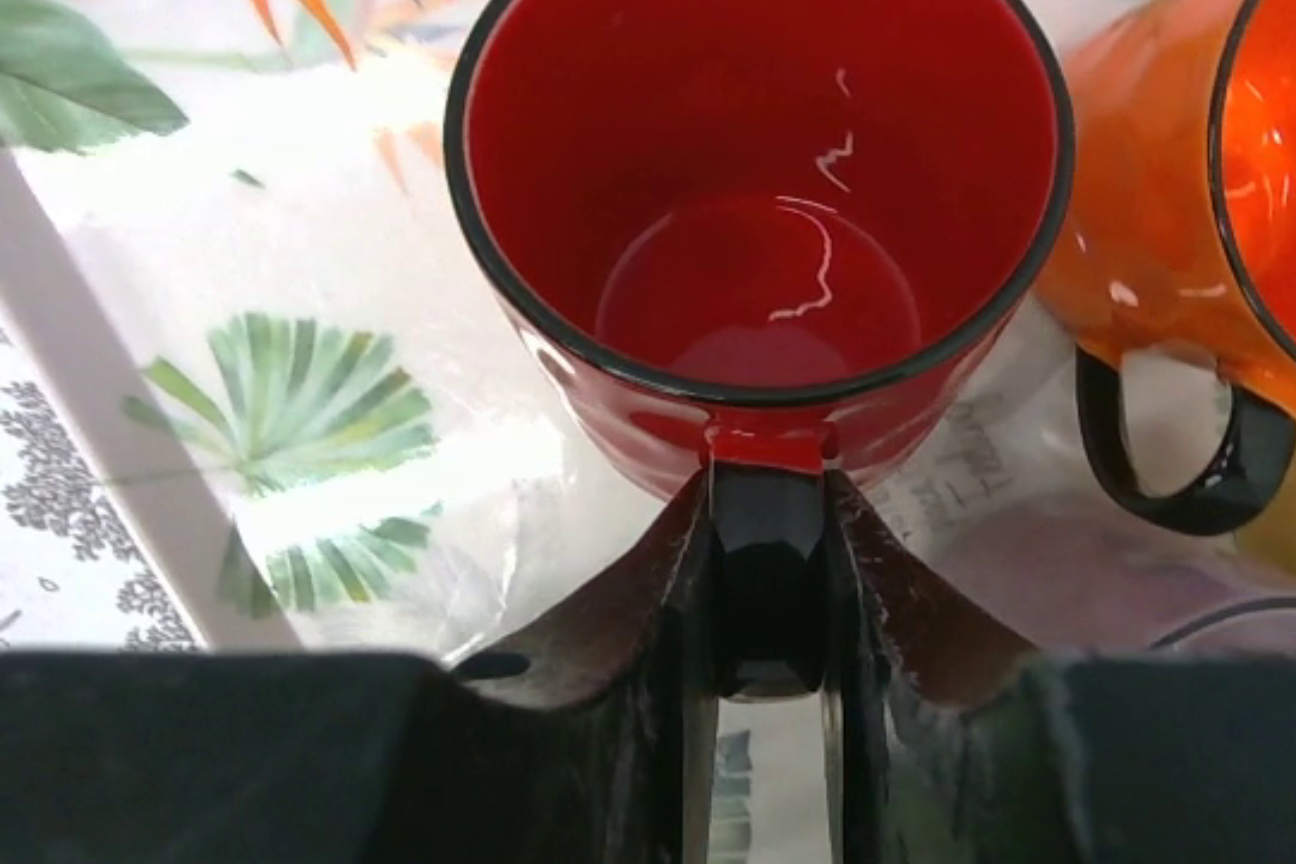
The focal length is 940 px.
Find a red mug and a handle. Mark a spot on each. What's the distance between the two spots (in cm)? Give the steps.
Red mug: pixel (758, 123), depth ~ 18.1 cm
Handle: pixel (1237, 484), depth ~ 17.1 cm
Gap in the image plane ~ 11.2 cm
Depth gap = 18.1 - 17.1 = 1.0 cm
Distance = sqrt(gap in the image plane**2 + depth gap**2) = sqrt(11.2**2 + 1.0**2) = 11.2 cm
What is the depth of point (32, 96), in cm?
19.8
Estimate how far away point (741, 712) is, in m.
0.24
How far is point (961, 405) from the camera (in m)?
0.24
